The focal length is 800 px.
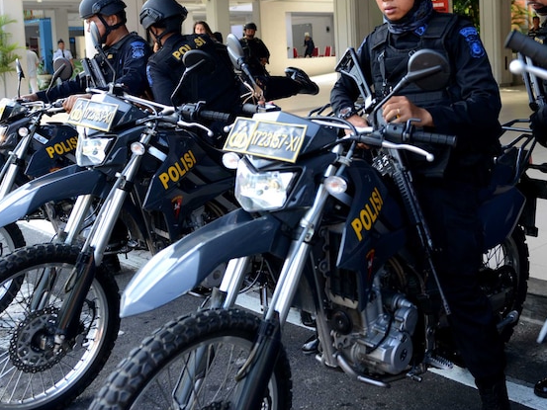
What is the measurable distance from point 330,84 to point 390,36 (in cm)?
2373

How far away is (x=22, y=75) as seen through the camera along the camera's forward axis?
5.31 metres

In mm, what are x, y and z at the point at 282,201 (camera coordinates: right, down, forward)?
(28, -13, 2489)

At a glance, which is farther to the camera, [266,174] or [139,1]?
[139,1]

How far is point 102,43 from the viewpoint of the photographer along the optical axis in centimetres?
514

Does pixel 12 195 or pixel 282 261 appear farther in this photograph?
pixel 12 195

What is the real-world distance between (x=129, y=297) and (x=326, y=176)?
2.30 ft

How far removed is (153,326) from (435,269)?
2069 millimetres

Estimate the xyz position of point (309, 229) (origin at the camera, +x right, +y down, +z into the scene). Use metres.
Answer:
(0.11, 0.08, 2.45)

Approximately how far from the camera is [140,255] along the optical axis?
604 centimetres

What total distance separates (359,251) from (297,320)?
6.43ft

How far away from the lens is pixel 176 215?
3878 millimetres

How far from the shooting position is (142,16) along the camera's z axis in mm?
4916

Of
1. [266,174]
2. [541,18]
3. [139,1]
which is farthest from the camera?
[139,1]

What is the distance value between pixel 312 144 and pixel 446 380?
156cm

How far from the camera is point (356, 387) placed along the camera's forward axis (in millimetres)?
3543

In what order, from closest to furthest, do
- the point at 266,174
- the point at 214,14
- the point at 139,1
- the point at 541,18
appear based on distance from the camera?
the point at 266,174 < the point at 541,18 < the point at 139,1 < the point at 214,14

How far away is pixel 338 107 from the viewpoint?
127 inches

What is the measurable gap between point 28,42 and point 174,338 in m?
35.0

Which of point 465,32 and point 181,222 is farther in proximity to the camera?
point 181,222

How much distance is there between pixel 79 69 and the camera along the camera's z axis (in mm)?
20829

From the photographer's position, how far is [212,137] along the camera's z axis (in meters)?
4.00

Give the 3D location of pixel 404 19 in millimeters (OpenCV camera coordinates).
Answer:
(492, -700, 2976)
